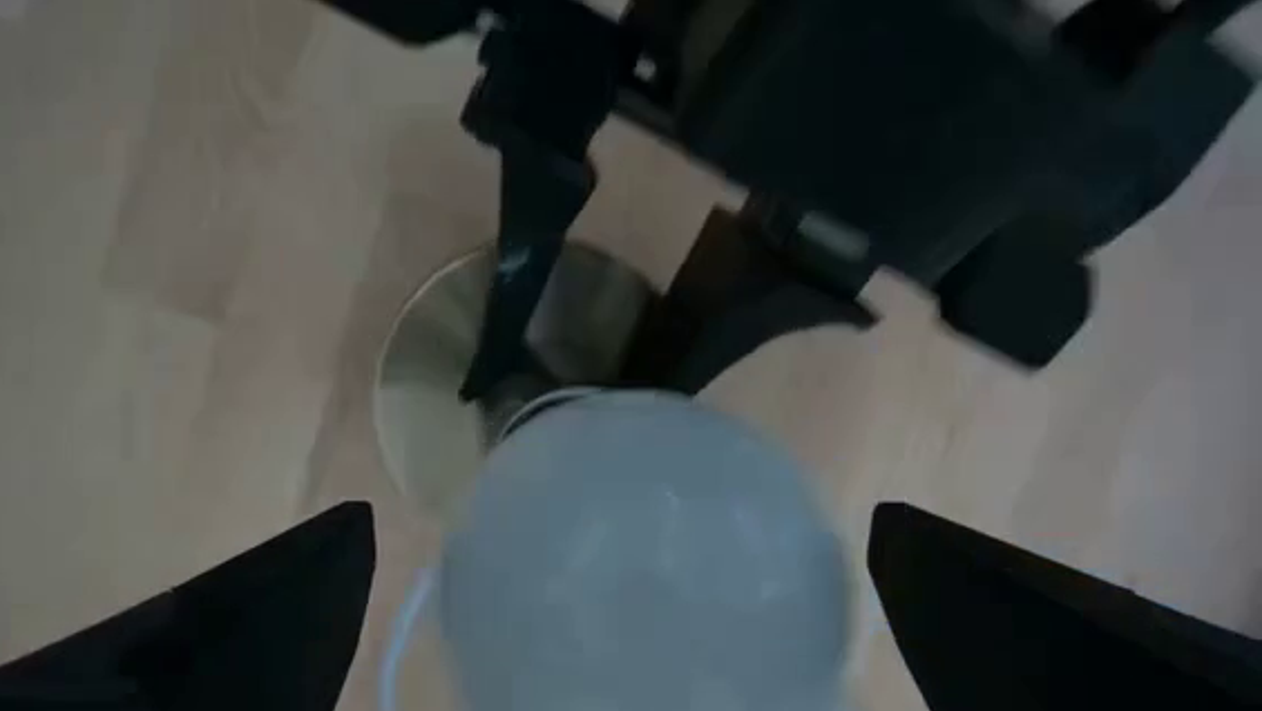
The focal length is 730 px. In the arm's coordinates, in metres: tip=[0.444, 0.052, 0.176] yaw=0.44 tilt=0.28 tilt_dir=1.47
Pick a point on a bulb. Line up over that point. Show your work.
Bulb: pixel (642, 589)
Going straight down, the gripper lands at: (621, 526)
Gap right in the picture ≈ -0.002 m
Gap up in the picture ≈ -0.002 m
Picture right, in the arm's axes = (cos(yaw), sin(yaw)) = (cos(0.44), sin(0.44)) = (0.905, 0.426)
Picture up, in the arm's axes = (-sin(yaw), cos(yaw)) = (-0.426, 0.905)
Move = gap right * picture right + gap up * picture up = -0.002 * (0.905, 0.426) + (-0.002) * (-0.426, 0.905) = (-0.001, -0.003) m
Target = tip + move = (0.444, 0.052) + (-0.001, -0.003) = (0.443, 0.049) m
Distance to move = sqrt((-0.001)^2 + (-0.003)^2) = 0.003 m
Already lined up (within 0.02 m)? 0.003 < 0.02, so yes
